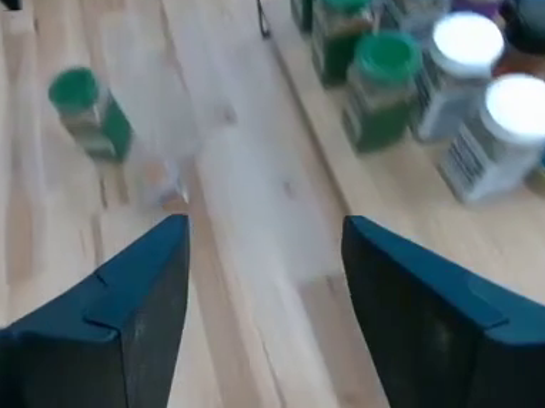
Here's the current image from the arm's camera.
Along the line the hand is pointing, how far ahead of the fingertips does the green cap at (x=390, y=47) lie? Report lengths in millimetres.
about 233 mm
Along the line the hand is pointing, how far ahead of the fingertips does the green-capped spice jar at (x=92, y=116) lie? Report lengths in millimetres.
about 307 mm
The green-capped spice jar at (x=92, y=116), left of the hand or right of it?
left
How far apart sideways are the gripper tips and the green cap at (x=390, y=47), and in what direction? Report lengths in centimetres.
10.4 cm right
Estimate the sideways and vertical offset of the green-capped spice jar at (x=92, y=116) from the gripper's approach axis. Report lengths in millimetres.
132 mm left, 59 mm down
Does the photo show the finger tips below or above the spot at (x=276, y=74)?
below
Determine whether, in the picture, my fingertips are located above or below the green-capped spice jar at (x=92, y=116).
below
